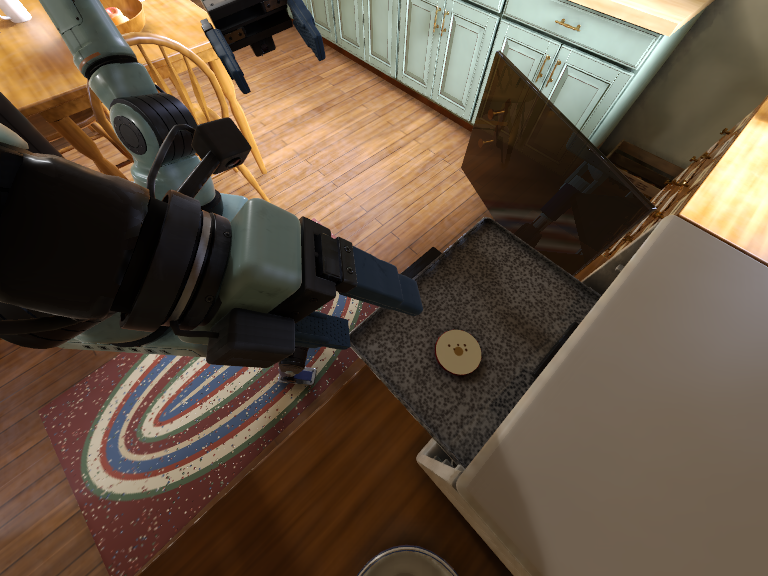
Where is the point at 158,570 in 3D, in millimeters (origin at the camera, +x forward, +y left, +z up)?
(361, 283, -355)

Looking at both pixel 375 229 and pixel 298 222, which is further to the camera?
pixel 375 229

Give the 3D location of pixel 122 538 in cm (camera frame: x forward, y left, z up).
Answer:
(103.4, 94.2, -90.2)

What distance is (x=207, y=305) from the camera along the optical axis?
0.442ft

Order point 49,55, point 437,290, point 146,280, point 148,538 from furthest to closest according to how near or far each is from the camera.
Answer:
point 49,55 → point 148,538 → point 437,290 → point 146,280

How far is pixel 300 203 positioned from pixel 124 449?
4.685ft

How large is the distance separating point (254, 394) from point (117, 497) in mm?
576

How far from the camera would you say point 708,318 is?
23.8 cm

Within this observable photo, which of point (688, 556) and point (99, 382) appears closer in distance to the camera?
point (688, 556)

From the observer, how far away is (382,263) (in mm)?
197

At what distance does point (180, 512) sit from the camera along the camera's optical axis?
42.12 inches

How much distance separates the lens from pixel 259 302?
5.70 inches

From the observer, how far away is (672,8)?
1114mm

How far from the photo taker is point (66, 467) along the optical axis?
1131 millimetres

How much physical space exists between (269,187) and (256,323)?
1.93m

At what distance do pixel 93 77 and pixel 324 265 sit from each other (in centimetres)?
62.9

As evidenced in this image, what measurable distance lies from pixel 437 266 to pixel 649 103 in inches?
86.65

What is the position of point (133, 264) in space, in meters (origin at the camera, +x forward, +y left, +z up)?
(0.116, 0.101, 0.009)

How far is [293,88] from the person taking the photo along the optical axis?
91.88 inches

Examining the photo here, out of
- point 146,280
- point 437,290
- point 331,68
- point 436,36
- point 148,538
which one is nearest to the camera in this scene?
point 146,280

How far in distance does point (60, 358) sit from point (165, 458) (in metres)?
0.74

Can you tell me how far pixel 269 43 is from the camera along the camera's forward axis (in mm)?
404

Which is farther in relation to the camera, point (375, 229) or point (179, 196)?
point (375, 229)
